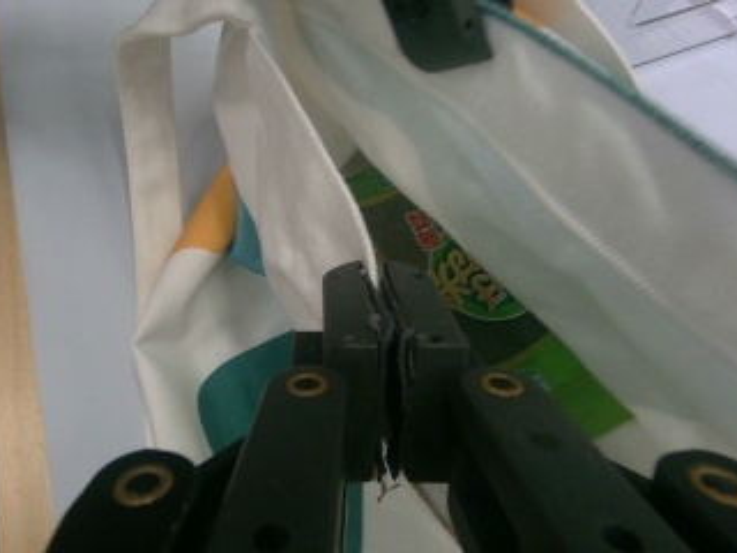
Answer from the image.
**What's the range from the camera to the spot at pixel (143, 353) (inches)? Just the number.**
8.0

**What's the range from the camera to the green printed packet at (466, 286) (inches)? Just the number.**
8.6

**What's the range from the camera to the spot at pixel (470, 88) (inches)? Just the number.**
4.9

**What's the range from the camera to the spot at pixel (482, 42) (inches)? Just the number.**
4.5

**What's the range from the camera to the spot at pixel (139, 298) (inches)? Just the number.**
8.8

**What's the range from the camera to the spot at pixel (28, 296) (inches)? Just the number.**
9.3

